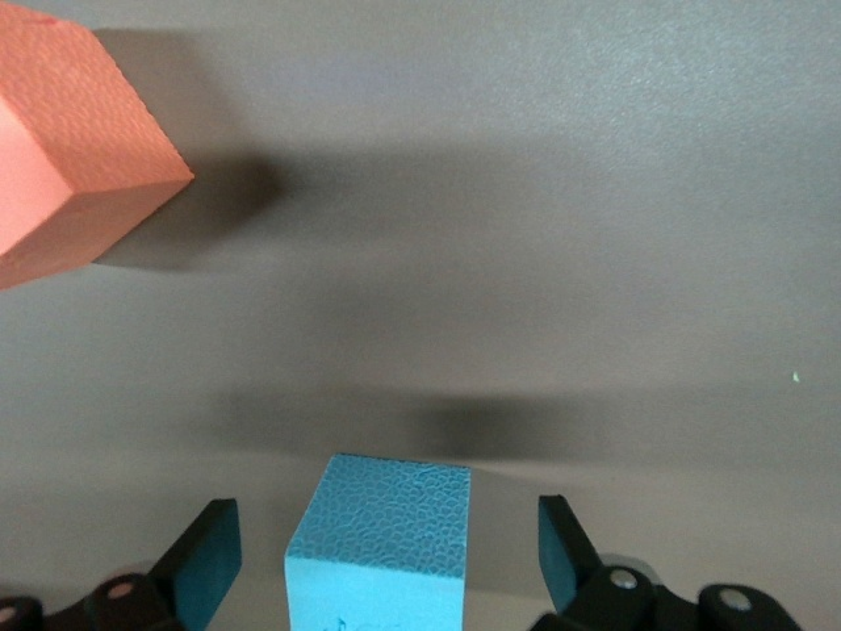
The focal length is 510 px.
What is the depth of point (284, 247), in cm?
18.9
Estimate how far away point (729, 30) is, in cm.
14.9
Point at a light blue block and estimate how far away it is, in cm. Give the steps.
Pixel: (381, 534)
Edges: (290, 541), (467, 550)
Span in the image = √((467 - 290)² + (550 - 541)²) = 177 px
Physical span ≈ 6.0 cm
Distance = focal length · physical span / span in the image = 510 · 6.0 / 177 = 17.3 cm
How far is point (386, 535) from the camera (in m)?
0.18
